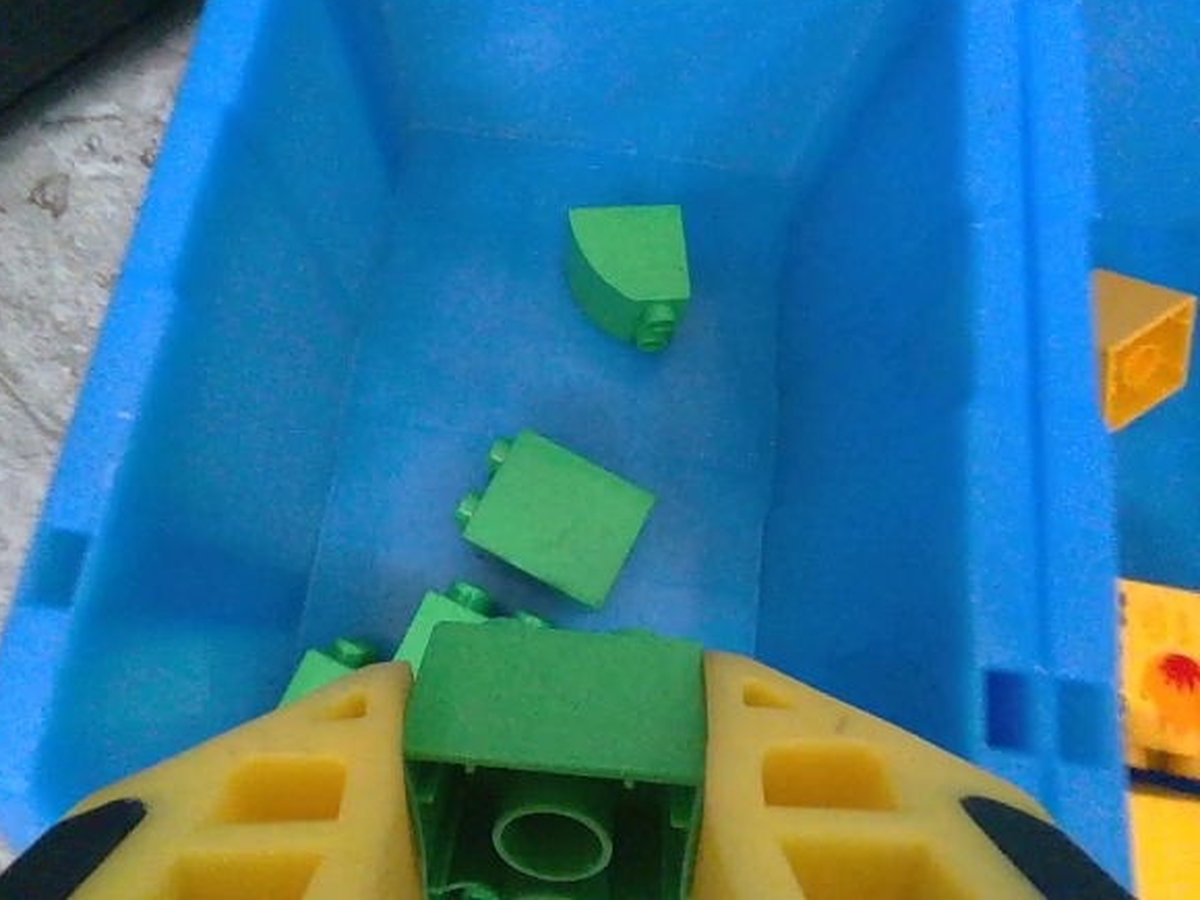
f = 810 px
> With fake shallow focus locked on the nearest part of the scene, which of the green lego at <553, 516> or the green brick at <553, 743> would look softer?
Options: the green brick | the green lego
the green lego
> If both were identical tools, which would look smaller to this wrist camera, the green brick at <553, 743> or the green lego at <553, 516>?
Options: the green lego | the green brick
the green lego
